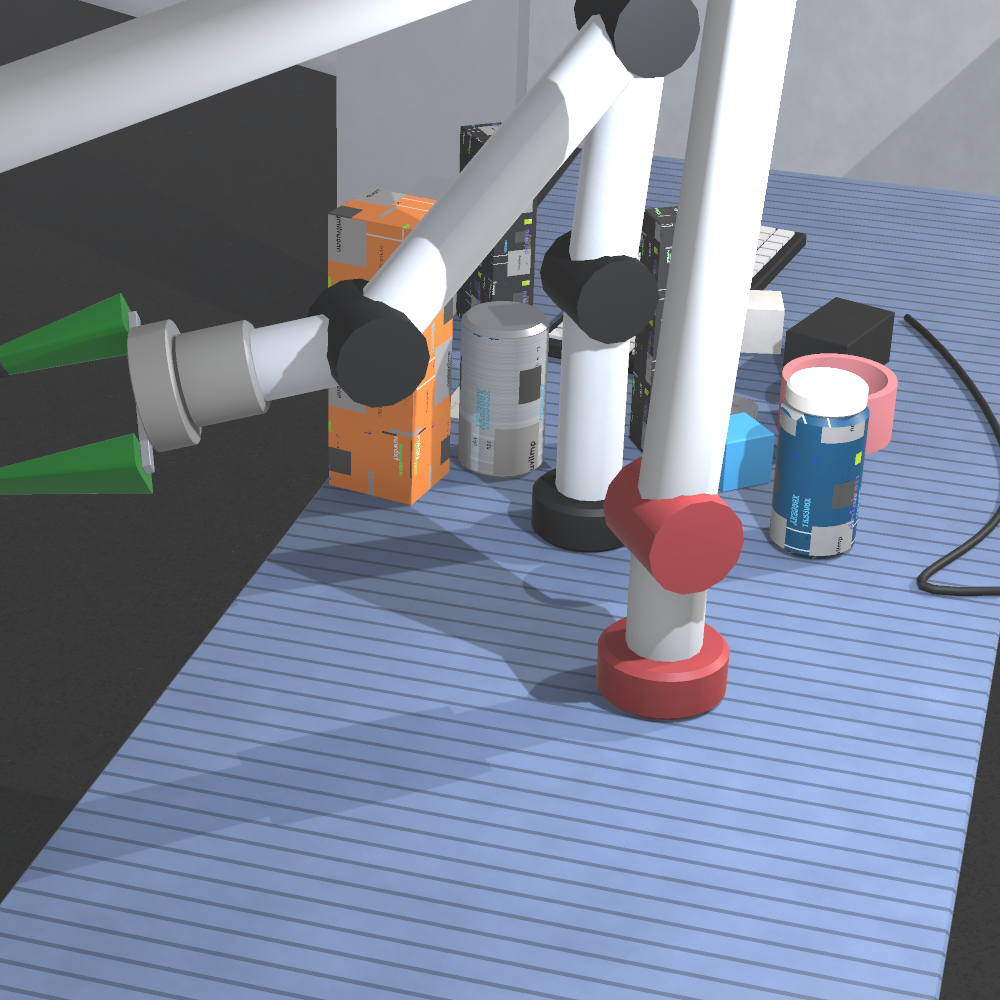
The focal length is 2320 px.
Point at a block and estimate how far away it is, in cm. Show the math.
Location: (763, 323)
Endpoints: (760, 353), (766, 291)
Span in pixels = sqrt((766 - 760)^2 + (353 - 291)^2) = 62 px
Physical span ≈ 5.4 cm
Depth = focal length * physical span / span in pixels = 2320 * 5.4 / 62 = 202.1 cm
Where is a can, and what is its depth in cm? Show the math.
Location: (503, 389)
Endpoints: (500, 478), (505, 301)
Span in pixels = sqrt((505 - 500)^2 + (478 - 301)^2) = 177 px
Physical span ≈ 13.4 cm
Depth = focal length * physical span / span in pixels = 2320 * 13.4 / 177 = 175.6 cm
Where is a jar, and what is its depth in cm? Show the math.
Location: (819, 462)
Endpoints: (808, 558), (829, 368)
Span in pixels = sqrt((829 - 808)^2 + (558 - 368)^2) = 191 px
Physical span ≈ 13.6 cm
Depth = focal length * physical span / span in pixels = 2320 * 13.6 / 191 = 165.2 cm
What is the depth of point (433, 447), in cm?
173.6
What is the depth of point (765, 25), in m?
1.29
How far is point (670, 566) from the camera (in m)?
1.42
